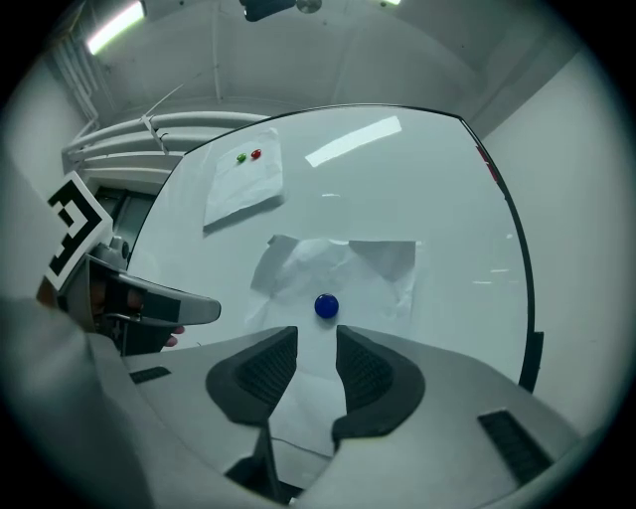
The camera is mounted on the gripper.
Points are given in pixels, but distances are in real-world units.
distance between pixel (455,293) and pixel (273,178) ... 355mm
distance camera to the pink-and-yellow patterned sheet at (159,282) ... no pink-and-yellow patterned sheet in view
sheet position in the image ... (343,261)
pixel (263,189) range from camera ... 268mm
